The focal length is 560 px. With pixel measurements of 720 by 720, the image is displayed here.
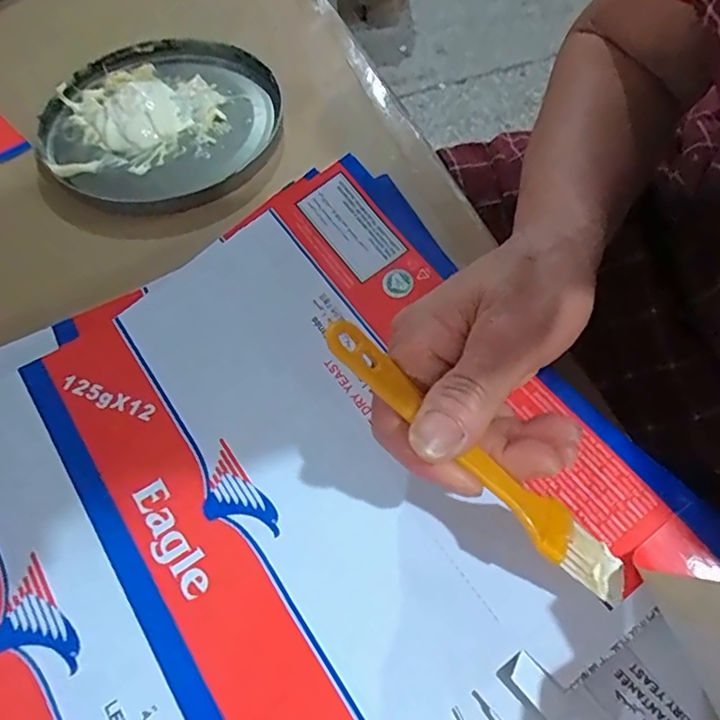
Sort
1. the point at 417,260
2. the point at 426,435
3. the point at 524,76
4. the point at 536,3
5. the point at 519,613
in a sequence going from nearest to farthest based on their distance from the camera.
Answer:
the point at 426,435, the point at 519,613, the point at 417,260, the point at 524,76, the point at 536,3

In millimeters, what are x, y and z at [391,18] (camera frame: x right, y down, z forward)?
(96, -1028, 1691)

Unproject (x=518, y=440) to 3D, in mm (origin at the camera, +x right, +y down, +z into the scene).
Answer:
(59, 30, 208)

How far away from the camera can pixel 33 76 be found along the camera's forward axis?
608mm

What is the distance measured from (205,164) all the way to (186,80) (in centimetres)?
9.3

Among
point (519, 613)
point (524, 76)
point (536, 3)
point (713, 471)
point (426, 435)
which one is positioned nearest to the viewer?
point (426, 435)

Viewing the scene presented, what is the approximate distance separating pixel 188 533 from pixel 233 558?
0.02m

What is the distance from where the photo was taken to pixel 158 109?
0.40 metres

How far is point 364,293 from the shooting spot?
0.28m

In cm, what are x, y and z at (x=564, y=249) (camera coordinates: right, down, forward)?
(7.7, -4.2, 21.2)

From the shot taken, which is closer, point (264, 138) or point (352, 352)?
point (352, 352)

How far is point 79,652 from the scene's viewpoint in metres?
0.21

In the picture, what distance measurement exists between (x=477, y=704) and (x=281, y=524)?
0.334 ft

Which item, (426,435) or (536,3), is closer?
(426,435)

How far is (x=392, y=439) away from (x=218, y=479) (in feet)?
0.32

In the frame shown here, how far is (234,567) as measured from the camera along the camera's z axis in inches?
9.19

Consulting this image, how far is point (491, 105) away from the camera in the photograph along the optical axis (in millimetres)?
1520

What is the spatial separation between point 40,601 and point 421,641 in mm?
151

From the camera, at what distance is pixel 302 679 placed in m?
0.21

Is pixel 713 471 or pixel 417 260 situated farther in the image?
pixel 713 471

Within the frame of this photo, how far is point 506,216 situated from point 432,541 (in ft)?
0.89

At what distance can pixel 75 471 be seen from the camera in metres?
0.25

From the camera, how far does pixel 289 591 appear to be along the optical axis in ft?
0.76
